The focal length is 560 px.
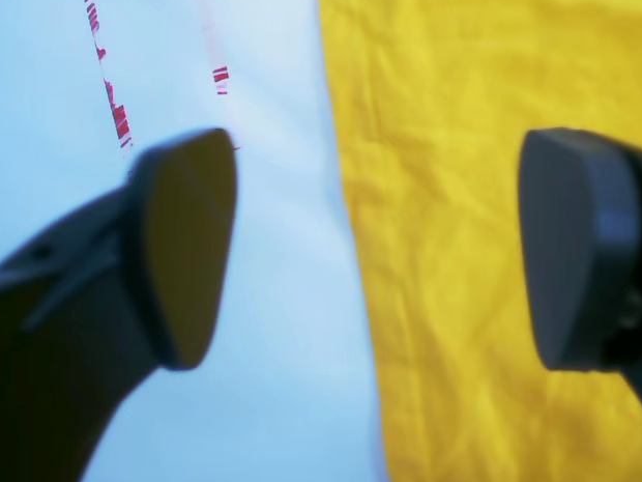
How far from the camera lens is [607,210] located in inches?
2.80

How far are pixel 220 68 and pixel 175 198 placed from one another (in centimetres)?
22.2

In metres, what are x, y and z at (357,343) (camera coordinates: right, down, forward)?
(0.018, 0.048, 0.269)

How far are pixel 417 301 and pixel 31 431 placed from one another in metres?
0.192

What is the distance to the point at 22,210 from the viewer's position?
0.393 m

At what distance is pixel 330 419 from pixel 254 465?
0.056 meters

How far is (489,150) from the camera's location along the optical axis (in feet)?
0.747

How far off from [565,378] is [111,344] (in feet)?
0.613

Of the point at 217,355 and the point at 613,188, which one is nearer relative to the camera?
the point at 613,188

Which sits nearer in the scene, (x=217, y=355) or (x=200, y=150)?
(x=200, y=150)

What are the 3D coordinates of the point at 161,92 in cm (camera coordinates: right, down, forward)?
(-8.8, -8.3, 32.2)

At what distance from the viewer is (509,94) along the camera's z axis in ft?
0.724

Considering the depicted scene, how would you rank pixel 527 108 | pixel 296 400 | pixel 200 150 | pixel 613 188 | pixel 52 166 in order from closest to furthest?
1. pixel 613 188
2. pixel 200 150
3. pixel 527 108
4. pixel 296 400
5. pixel 52 166

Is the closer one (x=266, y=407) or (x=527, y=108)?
(x=527, y=108)

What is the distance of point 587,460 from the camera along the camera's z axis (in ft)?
0.707

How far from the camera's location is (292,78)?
0.907ft

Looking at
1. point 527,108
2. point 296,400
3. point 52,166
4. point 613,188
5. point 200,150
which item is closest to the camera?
point 613,188

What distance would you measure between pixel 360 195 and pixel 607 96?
0.376 ft

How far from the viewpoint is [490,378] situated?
23.6 centimetres

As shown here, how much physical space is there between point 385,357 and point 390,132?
0.338ft

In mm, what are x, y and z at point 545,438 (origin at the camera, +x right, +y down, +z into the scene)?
(92, 80, 225)

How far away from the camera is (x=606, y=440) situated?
0.211 metres

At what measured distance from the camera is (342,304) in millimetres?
271
